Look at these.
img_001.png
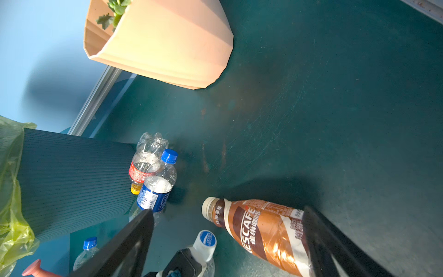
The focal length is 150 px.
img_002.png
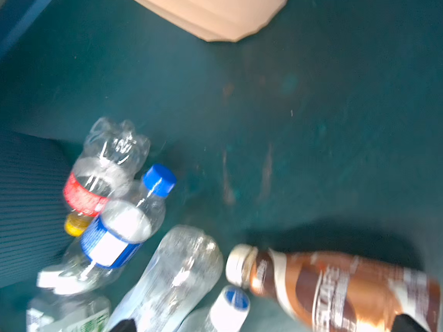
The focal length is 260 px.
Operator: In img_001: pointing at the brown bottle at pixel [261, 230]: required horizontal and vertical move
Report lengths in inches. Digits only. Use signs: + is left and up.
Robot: (-1.7, -3.3)
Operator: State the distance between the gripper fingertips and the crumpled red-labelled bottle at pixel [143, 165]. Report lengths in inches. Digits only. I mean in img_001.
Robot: 11.4
